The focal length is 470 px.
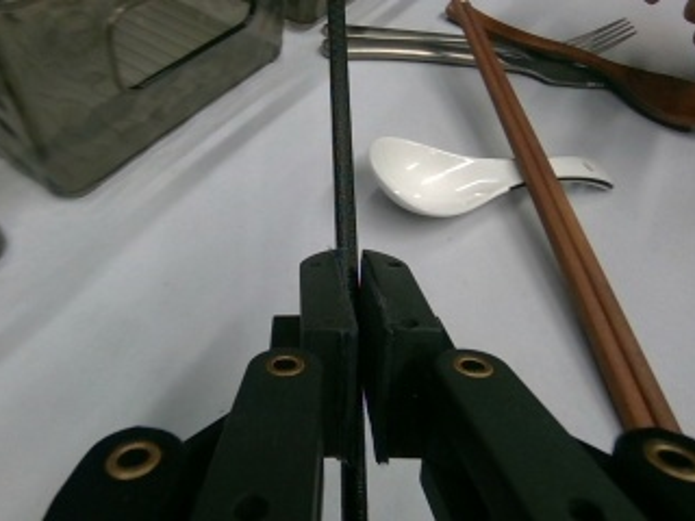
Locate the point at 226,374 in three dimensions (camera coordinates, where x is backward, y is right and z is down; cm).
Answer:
(-15.0, -3.9, 3.7)

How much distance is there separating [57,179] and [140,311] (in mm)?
63

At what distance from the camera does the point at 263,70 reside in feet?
0.82

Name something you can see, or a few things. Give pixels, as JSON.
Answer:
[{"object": "black chopstick", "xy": [342, 140]}]

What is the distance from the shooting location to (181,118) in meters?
0.21

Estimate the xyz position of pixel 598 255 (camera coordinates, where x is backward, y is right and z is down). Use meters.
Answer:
(-0.215, 0.109, -0.002)

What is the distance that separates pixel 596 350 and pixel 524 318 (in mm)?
26

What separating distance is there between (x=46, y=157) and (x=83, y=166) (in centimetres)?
1.3

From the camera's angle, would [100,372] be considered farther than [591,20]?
No

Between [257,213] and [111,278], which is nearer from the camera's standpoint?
[111,278]

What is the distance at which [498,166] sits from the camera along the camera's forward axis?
0.711ft

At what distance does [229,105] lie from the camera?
227mm

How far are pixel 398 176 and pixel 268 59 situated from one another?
11.1cm

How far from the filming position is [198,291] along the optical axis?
0.17 meters

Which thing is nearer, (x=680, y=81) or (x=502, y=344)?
(x=502, y=344)

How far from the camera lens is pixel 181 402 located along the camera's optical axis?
141 millimetres

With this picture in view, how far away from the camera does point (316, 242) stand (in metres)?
0.19

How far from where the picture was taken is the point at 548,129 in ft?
0.87
